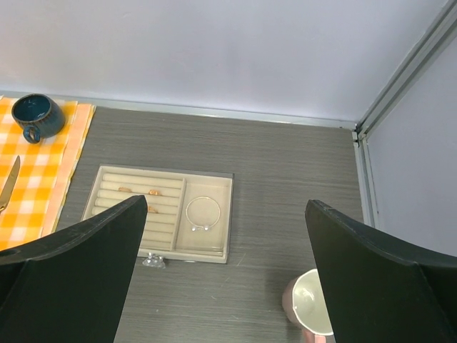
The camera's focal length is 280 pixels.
The axial distance from the jaws to the beige jewellery tray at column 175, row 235 is 122 mm.
The lateral move that lines the hand up with the beige jewellery tray is 83 mm to the left.
